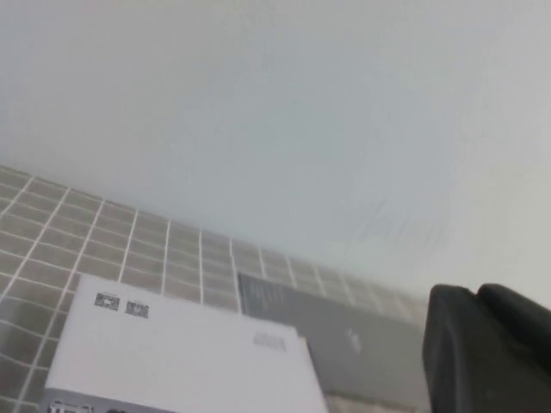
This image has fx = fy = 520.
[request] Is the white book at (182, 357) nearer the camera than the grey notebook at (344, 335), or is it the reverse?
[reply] The white book
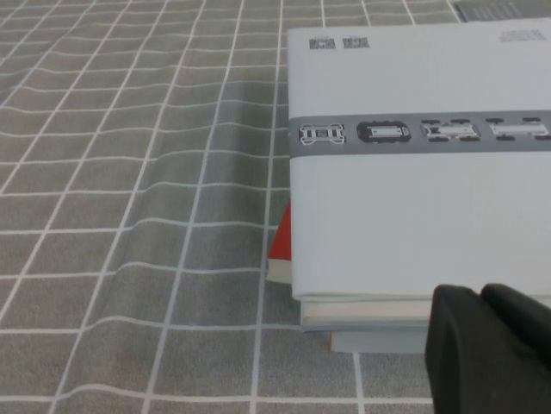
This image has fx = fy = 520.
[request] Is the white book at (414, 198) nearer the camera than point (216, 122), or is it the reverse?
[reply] The white book at (414, 198)
